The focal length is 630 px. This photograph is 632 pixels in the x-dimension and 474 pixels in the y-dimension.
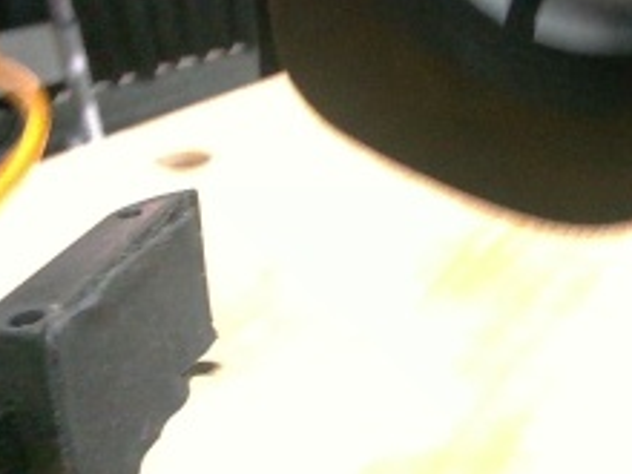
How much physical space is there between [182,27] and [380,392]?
2.463 m

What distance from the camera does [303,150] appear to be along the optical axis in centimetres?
54.9

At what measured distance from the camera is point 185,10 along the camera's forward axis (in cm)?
251.0

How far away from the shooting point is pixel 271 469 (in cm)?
28.1

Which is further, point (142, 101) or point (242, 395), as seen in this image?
point (142, 101)

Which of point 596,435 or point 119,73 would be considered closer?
point 596,435

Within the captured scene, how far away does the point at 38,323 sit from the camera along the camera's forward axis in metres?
0.067

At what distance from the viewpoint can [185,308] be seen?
0.093m

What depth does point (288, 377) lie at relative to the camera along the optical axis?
32.5 centimetres

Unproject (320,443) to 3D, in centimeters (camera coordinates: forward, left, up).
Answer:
(29.0, -0.3, -9.3)

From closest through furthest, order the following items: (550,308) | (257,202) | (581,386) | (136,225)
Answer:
(136,225), (581,386), (550,308), (257,202)

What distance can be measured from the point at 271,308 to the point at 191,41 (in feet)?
7.909

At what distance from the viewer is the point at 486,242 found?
1.356 feet

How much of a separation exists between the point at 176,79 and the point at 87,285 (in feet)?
8.467

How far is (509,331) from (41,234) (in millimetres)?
320

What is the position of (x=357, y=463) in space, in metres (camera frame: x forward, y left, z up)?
(0.279, -0.019, -0.099)

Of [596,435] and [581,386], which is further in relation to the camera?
[581,386]

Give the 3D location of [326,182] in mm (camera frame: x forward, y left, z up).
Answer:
(500, -9, 44)

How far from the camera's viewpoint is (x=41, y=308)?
6.9 cm

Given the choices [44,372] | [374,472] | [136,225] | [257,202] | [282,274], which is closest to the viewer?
[44,372]

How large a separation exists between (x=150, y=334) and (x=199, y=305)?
1.4cm

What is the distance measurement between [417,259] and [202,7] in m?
2.405

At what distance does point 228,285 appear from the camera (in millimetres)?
394
